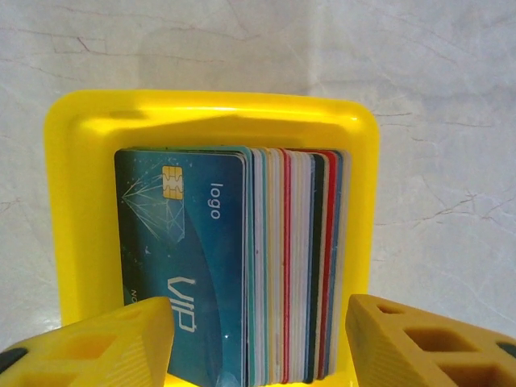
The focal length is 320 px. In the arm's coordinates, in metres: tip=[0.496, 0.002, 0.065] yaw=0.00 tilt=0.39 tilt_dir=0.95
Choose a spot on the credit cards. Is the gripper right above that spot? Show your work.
Credit cards: at (202, 243)
Where the gripper would land: (254, 304)
Gap right in the image ~ -0.015 m
Gap up in the image ~ 0.020 m
Image right, in the arm's axes = (cos(yaw), sin(yaw)) = (cos(0.00), sin(0.00)) = (1.000, 0.000)
Image up, in the arm's axes = (-sin(yaw), cos(yaw)) = (0.000, 1.000)
Move = gap right * image right + gap up * image up = -0.015 * (1.000, 0.000) + 0.020 * (0.000, 1.000) = (-0.015, 0.020) m
Goal = tip + move = (0.496, 0.002) + (-0.015, 0.020) = (0.481, 0.022) m
Distance to move = sqrt((-0.015)**2 + 0.020**2) = 0.025 m
Lined up (within 0.02 m)? 0.025 >= 0.02, so no
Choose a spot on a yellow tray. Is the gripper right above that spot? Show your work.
Yellow tray: at (77, 178)
Where the gripper would land: (254, 304)
Gap right in the image ~ -0.055 m
Gap up in the image ~ 0.039 m
Image right, in the arm's axes = (cos(yaw), sin(yaw)) = (cos(0.00), sin(0.00)) = (1.000, 0.000)
Image up, in the arm's axes = (-sin(yaw), cos(yaw)) = (0.000, 1.000)
Move = gap right * image right + gap up * image up = -0.055 * (1.000, 0.000) + 0.039 * (0.000, 1.000) = (-0.055, 0.039) m
Goal = tip + move = (0.496, 0.002) + (-0.055, 0.039) = (0.441, 0.041) m
Distance to move = sqrt((-0.055)**2 + 0.039**2) = 0.067 m
Lined up (within 0.02 m)? 0.067 >= 0.02, so no
